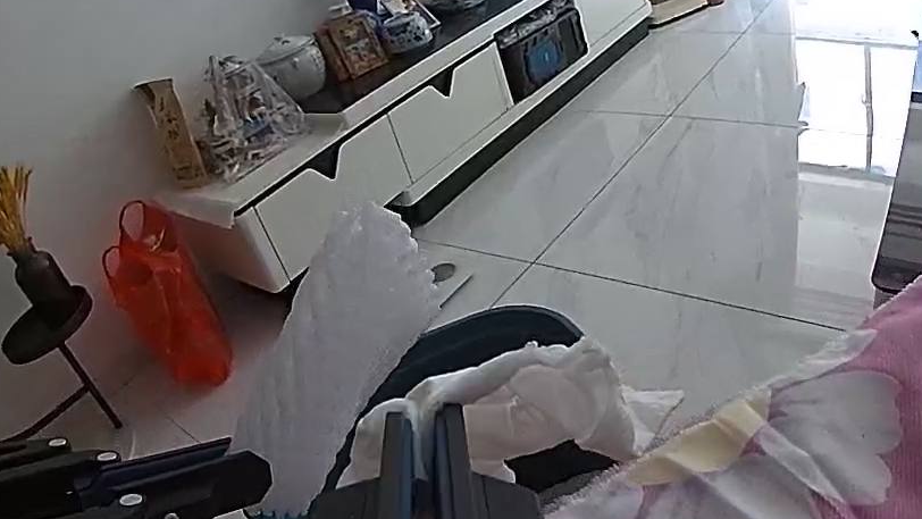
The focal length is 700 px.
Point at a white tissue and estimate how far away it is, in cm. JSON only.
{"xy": [362, 308], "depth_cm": 23.8}
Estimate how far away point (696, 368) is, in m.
1.188
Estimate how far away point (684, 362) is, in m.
1.214
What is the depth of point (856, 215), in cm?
138.0
